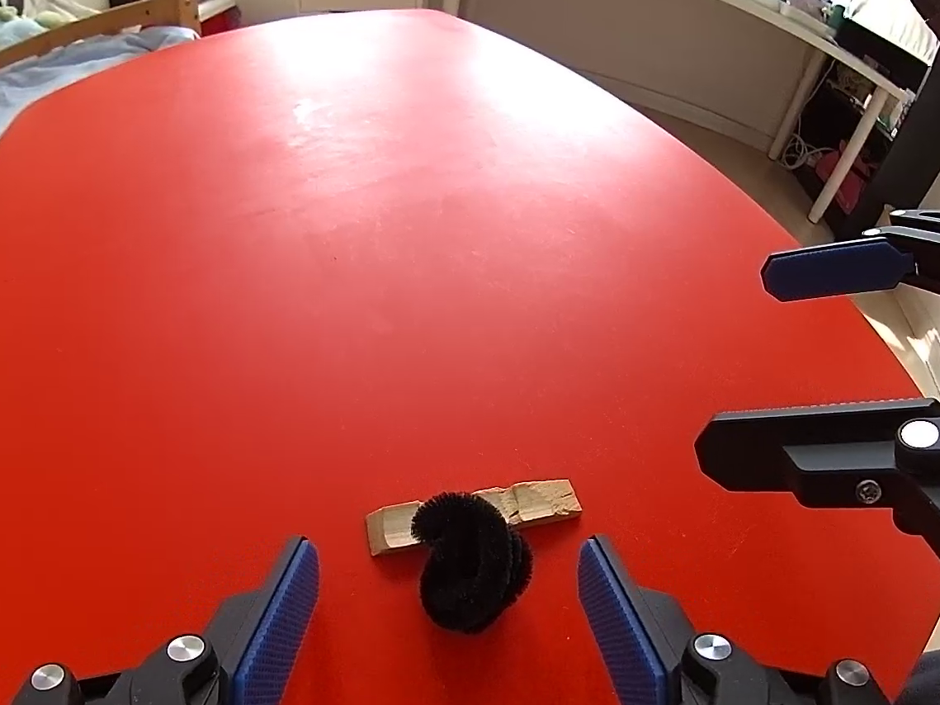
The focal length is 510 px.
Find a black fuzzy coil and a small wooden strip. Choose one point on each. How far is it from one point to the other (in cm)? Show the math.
Black fuzzy coil: pixel (472, 572), depth ≈ 11.4 cm
Small wooden strip: pixel (538, 502), depth ≈ 14.0 cm
Difference in the image plane ≈ 2.3 cm
Depth difference = 14.0 - 11.4 = 2.6 cm
Straight-line distance = √(difference in the image plane² + depth difference²) = √(2.3² + 2.6²) = 3.5 cm
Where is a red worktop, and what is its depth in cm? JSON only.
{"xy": [277, 259], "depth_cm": 19.1}
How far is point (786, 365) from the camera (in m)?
0.190
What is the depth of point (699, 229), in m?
0.239
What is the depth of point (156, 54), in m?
0.374
